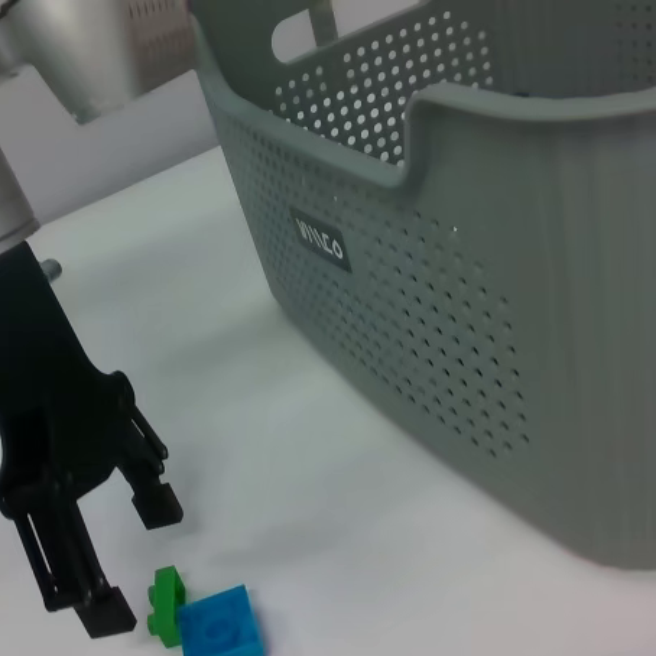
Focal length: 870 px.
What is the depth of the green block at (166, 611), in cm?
37.4
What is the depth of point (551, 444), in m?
0.31
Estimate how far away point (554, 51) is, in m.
0.56
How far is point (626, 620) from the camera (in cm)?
32.0
